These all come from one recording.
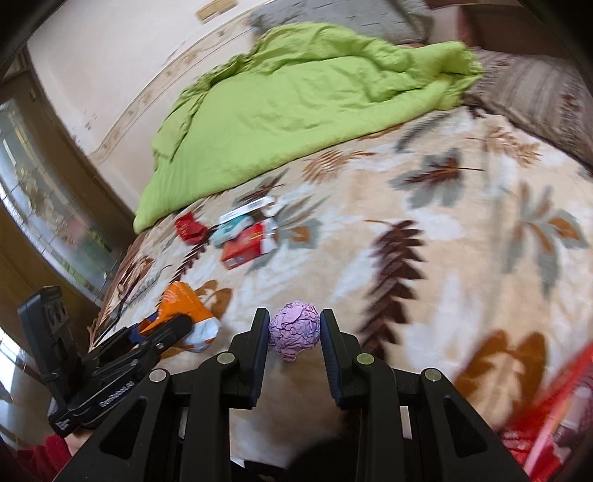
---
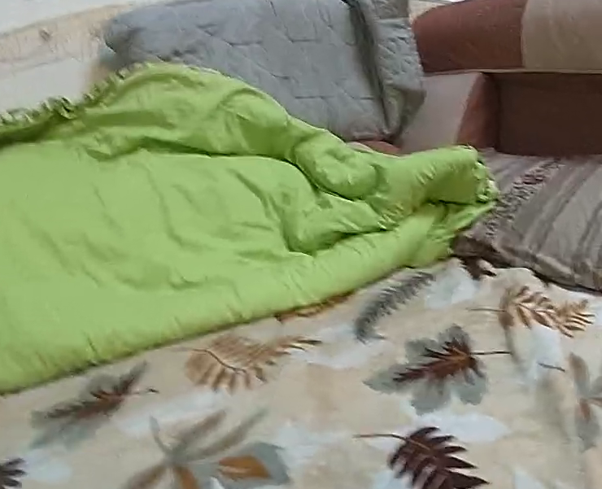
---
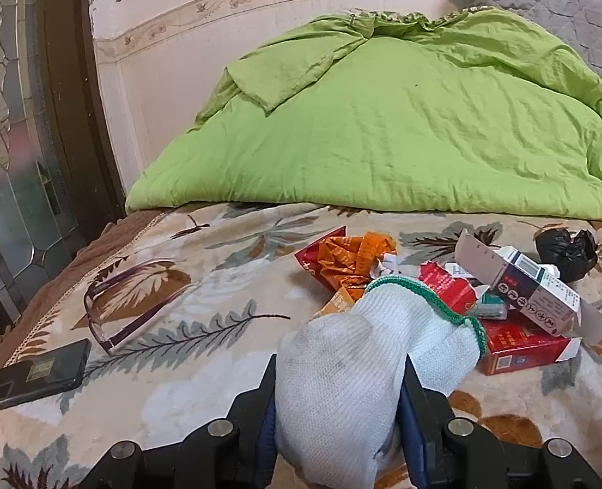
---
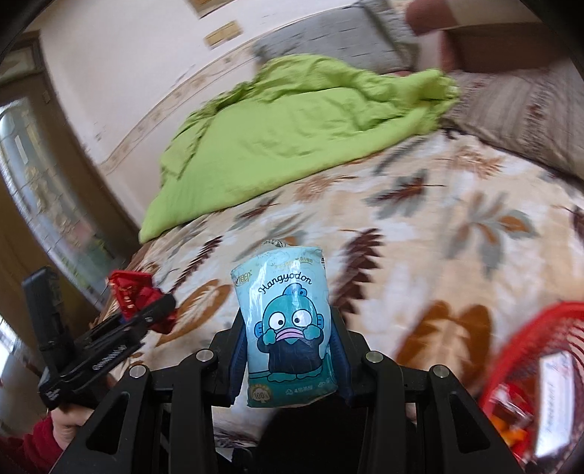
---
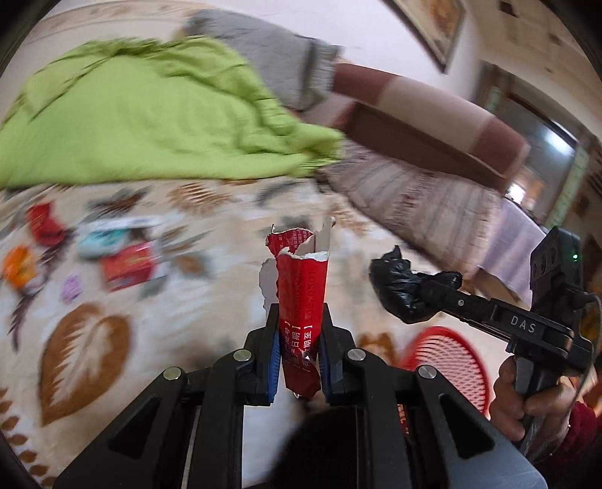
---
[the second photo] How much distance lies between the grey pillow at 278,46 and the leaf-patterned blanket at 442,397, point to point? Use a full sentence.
The straight-line distance between the grey pillow at 278,46 and the leaf-patterned blanket at 442,397 is 808mm.
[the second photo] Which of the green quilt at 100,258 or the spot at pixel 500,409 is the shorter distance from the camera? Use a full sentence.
Between the green quilt at 100,258 and the spot at pixel 500,409, the one more in the foreground is the spot at pixel 500,409.
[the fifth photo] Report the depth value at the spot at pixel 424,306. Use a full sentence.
In camera coordinates, the spot at pixel 424,306 has a depth of 158mm.
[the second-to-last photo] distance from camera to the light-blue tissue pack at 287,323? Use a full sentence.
Measured from the camera, the light-blue tissue pack at 287,323 is 94mm away.
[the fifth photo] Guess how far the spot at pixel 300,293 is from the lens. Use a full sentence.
From where the picture was taken, the spot at pixel 300,293 is about 87mm away.
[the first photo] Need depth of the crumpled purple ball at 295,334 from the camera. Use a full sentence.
The crumpled purple ball at 295,334 has a depth from the camera of 112mm.
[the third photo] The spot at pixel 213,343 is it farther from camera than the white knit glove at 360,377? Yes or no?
Yes
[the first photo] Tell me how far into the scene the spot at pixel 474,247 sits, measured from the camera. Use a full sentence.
Measured from the camera, the spot at pixel 474,247 is 166mm away.
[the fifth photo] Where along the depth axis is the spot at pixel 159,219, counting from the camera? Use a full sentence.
The distance between the lens and the spot at pixel 159,219 is 344mm.
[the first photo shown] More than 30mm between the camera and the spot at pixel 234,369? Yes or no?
Yes
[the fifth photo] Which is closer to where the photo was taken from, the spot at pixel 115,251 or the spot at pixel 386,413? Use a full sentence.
Weighing the spot at pixel 115,251 against the spot at pixel 386,413 for camera distance, the nearer is the spot at pixel 386,413.
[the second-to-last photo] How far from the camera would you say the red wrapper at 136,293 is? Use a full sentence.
The picture puts the red wrapper at 136,293 at a depth of 185mm.
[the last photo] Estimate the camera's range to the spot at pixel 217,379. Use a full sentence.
The picture puts the spot at pixel 217,379 at a depth of 66mm.
